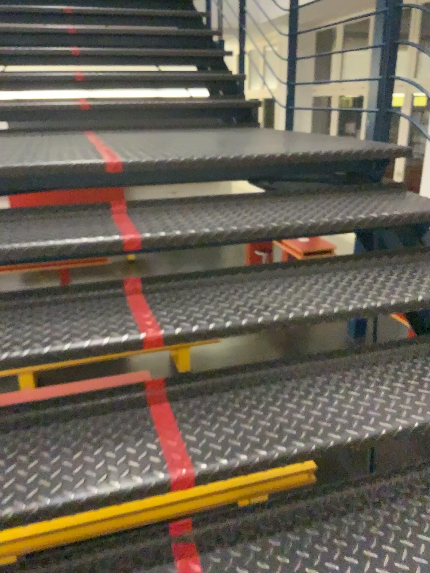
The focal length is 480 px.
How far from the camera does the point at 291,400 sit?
1.20 m

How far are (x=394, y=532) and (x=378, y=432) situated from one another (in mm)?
207

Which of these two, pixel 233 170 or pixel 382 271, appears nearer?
pixel 382 271

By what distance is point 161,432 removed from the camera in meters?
1.08

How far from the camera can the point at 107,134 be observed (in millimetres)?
2480

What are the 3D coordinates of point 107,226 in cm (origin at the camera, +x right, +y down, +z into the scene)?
(-33, -17, 150)

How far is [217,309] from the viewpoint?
1.32 metres

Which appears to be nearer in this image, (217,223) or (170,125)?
(217,223)

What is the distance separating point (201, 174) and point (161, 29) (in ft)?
8.18

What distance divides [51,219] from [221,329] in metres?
0.70

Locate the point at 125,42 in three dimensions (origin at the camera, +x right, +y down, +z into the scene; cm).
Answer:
(-66, -178, 361)

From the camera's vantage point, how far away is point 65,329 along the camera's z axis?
1.21 metres

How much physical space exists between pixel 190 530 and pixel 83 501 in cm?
25

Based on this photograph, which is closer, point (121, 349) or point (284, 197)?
point (121, 349)

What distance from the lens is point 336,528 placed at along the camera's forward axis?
41.2 inches

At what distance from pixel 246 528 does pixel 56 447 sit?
1.47 ft

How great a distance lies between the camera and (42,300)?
4.51 feet

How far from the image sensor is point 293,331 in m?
1.33

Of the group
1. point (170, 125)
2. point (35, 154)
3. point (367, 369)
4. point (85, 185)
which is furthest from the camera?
point (170, 125)

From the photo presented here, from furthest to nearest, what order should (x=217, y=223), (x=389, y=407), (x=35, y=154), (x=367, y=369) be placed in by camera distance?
(x=35, y=154) > (x=217, y=223) > (x=367, y=369) > (x=389, y=407)

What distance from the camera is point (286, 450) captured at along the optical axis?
1.04 m

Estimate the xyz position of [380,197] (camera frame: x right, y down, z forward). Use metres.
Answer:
(0.61, -0.31, 1.77)

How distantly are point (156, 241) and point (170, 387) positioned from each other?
16.5 inches
